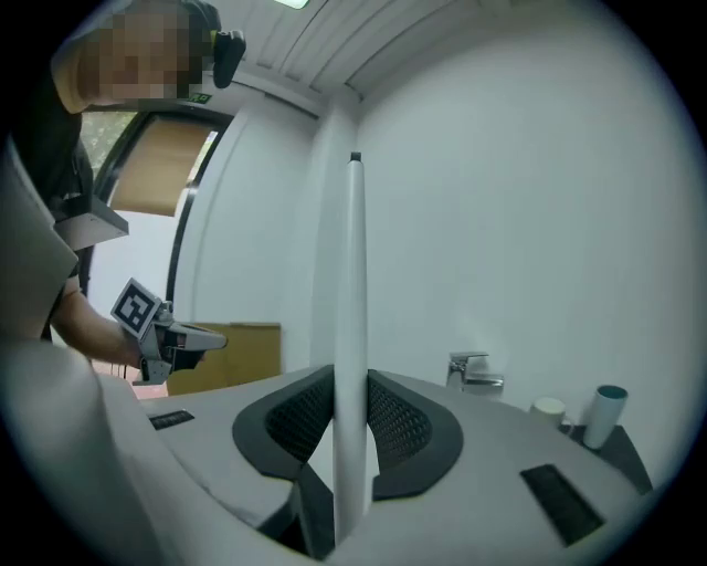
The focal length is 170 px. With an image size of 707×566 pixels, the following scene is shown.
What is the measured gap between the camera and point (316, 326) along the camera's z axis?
749 millimetres

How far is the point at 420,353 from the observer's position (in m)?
0.552

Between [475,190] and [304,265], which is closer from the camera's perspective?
[475,190]

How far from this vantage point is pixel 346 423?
0.087m

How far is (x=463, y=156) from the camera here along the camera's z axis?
0.483 metres

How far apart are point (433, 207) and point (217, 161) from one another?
128.6 centimetres

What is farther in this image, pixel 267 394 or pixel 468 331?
pixel 468 331

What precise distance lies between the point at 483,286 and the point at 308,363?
75.4cm

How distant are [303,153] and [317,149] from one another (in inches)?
8.70

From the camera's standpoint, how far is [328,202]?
2.781ft

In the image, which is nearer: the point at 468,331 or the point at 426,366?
the point at 468,331

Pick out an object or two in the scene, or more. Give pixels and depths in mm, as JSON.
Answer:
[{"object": "handle", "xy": [351, 321], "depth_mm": 104}]

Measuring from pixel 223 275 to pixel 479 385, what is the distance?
47.86 inches

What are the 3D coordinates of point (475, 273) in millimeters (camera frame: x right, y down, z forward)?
(377, -26, 450)

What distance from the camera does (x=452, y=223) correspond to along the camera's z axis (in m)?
0.520

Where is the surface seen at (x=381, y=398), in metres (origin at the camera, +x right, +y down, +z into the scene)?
(0.016, 0.065, 0.082)

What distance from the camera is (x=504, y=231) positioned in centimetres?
38.8

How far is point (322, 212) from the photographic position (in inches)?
32.10
